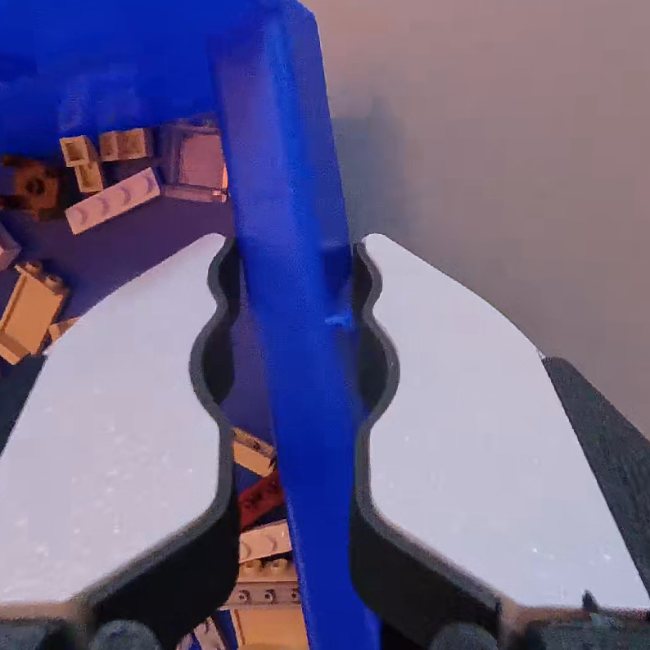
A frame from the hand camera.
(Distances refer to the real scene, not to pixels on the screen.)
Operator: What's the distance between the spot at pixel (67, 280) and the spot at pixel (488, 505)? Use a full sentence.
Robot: The spot at pixel (488, 505) lies at a distance from the spot at pixel (67, 280) of about 6.1 inches.
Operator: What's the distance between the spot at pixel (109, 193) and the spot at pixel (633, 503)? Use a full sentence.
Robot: The spot at pixel (633, 503) lies at a distance from the spot at pixel (109, 193) of about 5.8 inches.
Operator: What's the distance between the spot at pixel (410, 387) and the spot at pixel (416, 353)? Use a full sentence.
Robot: The spot at pixel (416, 353) lies at a distance from the spot at pixel (410, 387) of about 0.3 inches.
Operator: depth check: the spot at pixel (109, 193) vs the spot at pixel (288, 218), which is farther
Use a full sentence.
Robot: Of the two, the spot at pixel (109, 193) and the spot at pixel (288, 218), the farther is the spot at pixel (109, 193).
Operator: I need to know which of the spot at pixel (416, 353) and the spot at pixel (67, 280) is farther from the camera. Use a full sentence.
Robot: Checking the spot at pixel (416, 353) against the spot at pixel (67, 280), the farther from the camera turns out to be the spot at pixel (67, 280).
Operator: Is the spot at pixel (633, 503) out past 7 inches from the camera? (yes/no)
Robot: no
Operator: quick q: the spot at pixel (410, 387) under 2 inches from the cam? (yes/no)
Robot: no
